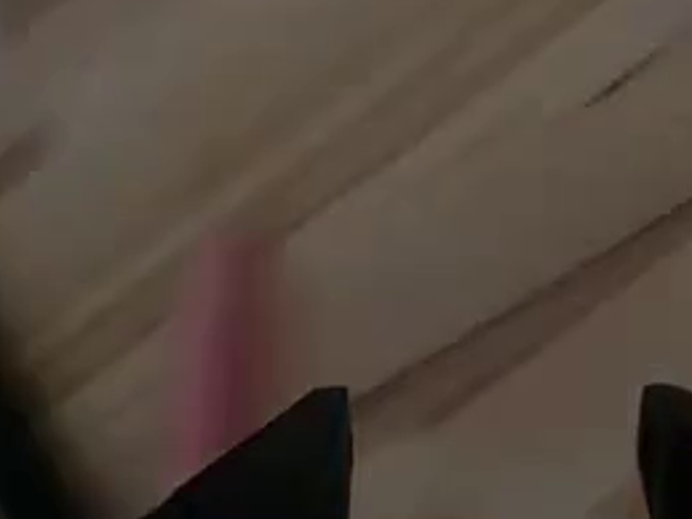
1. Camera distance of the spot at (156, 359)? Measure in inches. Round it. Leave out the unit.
11
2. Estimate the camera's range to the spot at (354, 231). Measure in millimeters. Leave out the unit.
254
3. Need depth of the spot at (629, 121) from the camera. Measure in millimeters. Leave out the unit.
234
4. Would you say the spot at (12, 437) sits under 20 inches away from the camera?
yes
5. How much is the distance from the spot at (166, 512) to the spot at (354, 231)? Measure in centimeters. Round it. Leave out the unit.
19
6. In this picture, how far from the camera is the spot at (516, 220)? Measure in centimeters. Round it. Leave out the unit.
24
